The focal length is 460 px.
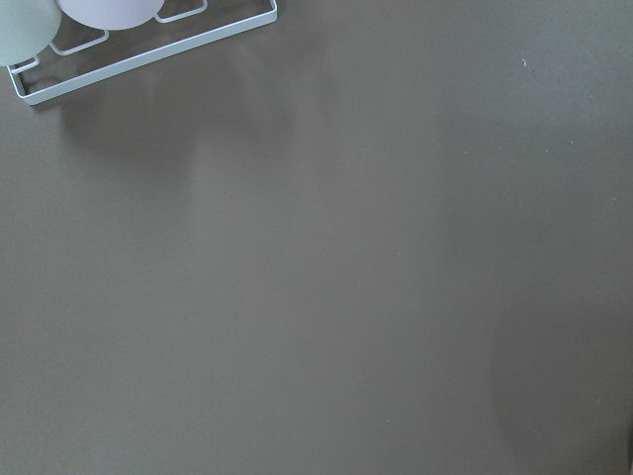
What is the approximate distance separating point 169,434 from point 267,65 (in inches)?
12.48

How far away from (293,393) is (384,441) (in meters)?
0.082

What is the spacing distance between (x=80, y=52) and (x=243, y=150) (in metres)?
0.163

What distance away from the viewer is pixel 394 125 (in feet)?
1.331

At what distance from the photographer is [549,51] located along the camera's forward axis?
42.6 centimetres

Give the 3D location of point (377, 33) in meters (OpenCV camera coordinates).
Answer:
(0.055, -0.188, 0.417)

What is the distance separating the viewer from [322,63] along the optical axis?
0.409m

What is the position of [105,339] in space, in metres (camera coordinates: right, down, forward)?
(-0.168, 0.079, 0.365)

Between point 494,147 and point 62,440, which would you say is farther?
point 494,147

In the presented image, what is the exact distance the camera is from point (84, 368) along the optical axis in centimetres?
36.0

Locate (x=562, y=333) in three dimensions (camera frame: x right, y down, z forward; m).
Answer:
(0.208, 0.080, 0.390)

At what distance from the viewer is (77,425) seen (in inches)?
13.95

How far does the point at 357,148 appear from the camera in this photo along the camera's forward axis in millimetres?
400

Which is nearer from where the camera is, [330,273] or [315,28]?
[330,273]

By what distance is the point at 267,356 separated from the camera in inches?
14.61

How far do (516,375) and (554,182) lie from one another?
172 mm

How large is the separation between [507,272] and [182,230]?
0.278 meters

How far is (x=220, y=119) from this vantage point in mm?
396

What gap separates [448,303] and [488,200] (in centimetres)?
9.7

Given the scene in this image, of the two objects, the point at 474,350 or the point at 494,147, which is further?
the point at 494,147

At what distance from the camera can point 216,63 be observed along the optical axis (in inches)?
15.85
